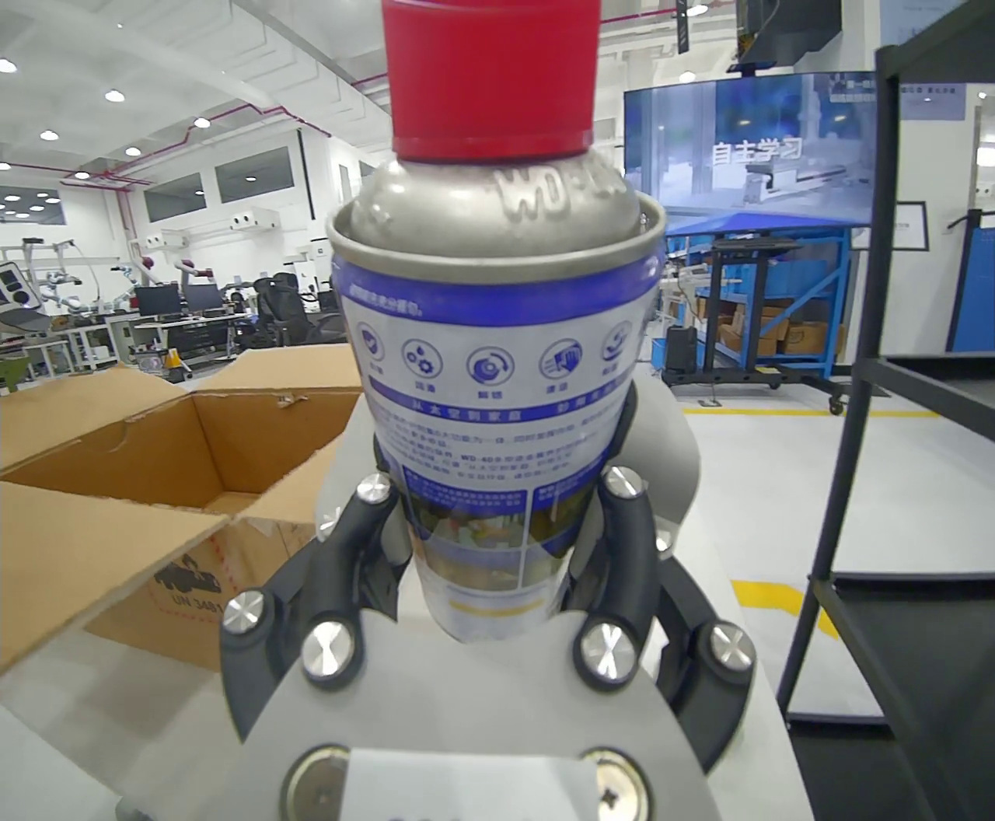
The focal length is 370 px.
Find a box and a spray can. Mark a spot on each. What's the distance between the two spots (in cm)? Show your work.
Box: at (112, 460), depth ≈ 39.7 cm
Spray can: at (495, 281), depth ≈ 5.2 cm
Difference in the image plane ≈ 41.2 cm
Depth difference = 39.7 − 5.2 = 34.5 cm
Straight-line distance = √(difference in the image plane² + depth difference²) = √(41.2² + 34.5²) = 53.7 cm
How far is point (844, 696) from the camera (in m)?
0.724
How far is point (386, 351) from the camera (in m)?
0.065
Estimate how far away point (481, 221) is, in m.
0.054
